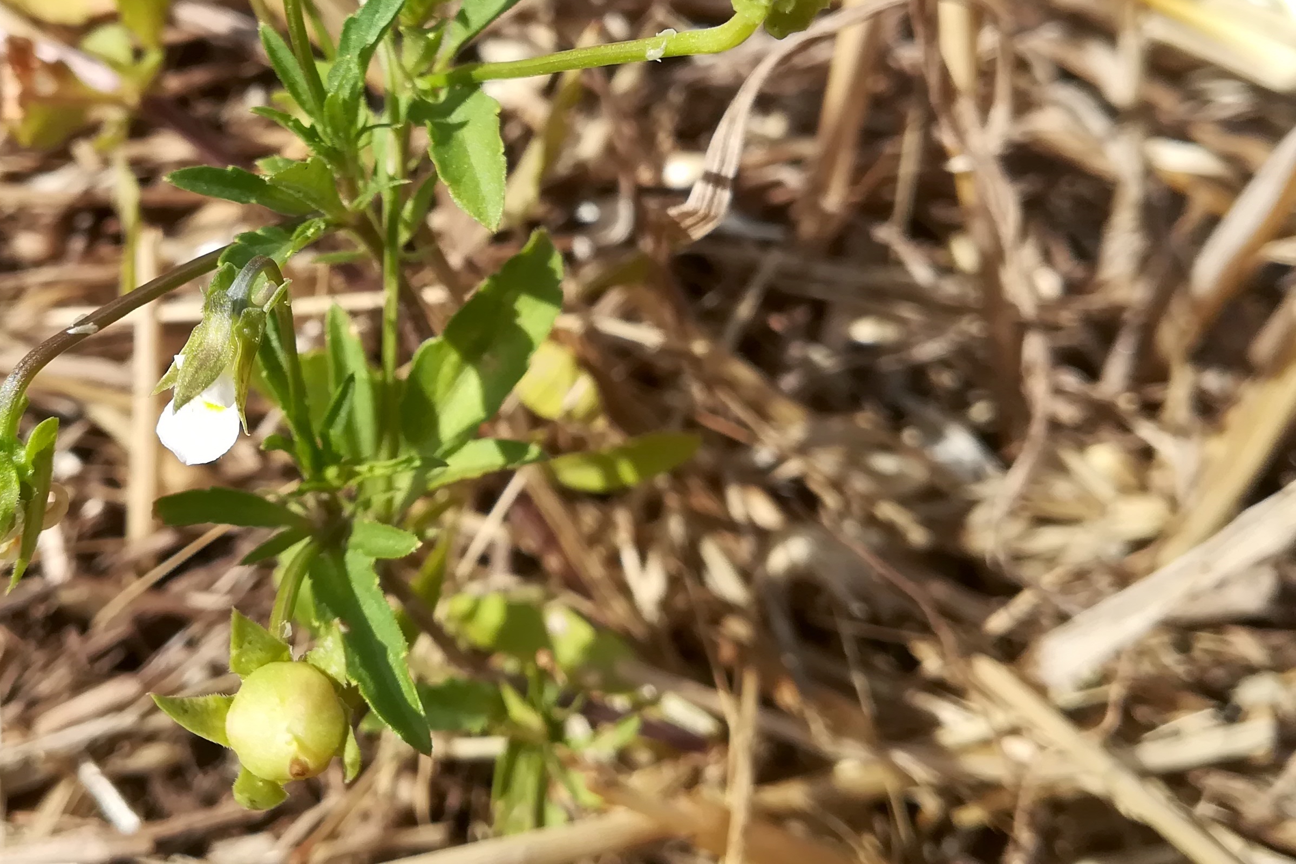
direct distance the green stem at (391, 252)–the green leaf at (481, 351) (m) ... 0.009
the green stem at (391, 252) width (m) ... 0.001
the green leaf at (481, 351) grasp width (m) ... 0.005
